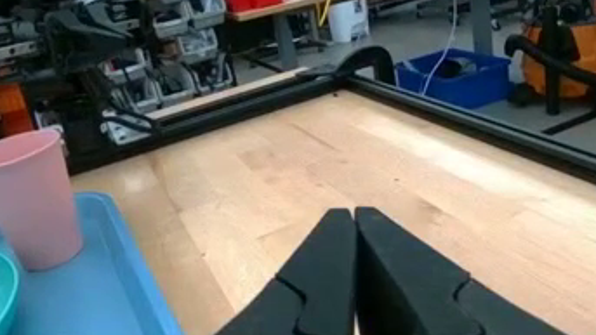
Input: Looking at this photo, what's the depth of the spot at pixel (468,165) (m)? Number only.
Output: 0.537
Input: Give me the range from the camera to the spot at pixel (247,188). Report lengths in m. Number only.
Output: 0.590
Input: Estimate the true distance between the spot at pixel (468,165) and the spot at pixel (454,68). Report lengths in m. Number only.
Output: 2.501
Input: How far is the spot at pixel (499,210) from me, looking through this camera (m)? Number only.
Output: 0.454
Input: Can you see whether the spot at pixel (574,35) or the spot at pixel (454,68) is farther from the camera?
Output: spot at pixel (454,68)
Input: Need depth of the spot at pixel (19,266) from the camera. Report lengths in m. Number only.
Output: 0.516
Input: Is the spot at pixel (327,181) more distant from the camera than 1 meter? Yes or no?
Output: no
